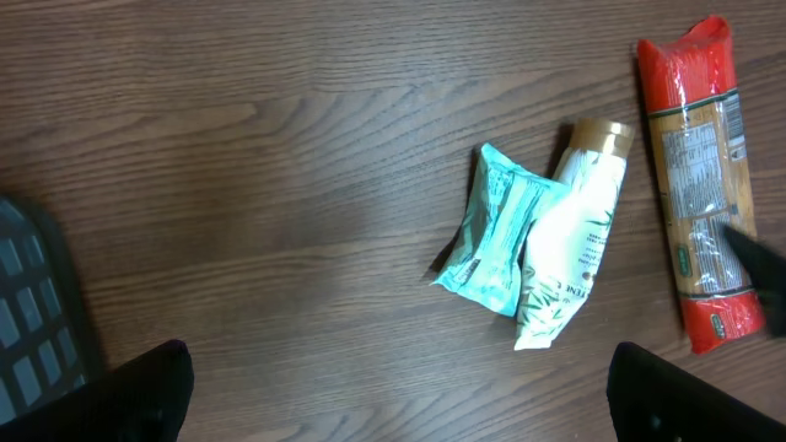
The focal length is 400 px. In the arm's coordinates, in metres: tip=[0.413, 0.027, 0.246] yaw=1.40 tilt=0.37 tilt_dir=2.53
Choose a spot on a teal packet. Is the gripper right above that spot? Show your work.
Teal packet: pixel (511, 195)
Going straight down, the gripper lands at: (344, 225)
Error right in the picture ≈ 0.132 m
Error up in the picture ≈ 0.028 m
Picture right, in the arm's axes = (cos(yaw), sin(yaw)) = (cos(1.40), sin(1.40)) = (0.170, 0.985)
Picture up, in the arm's axes = (-sin(yaw), cos(yaw)) = (-0.985, 0.170)
Move = error right × picture right + error up × picture up = 0.132 × (0.170, 0.985) + 0.028 × (-0.985, 0.170) = (-0.005, 0.135) m
Goal = tip + move = (0.413, 0.027) + (-0.005, 0.135) = (0.408, 0.162) m
Distance to move = √((-0.005)² + 0.135²) = 0.135 m
Lined up (within 0.02 m)? 0.135 ≥ 0.02, so no
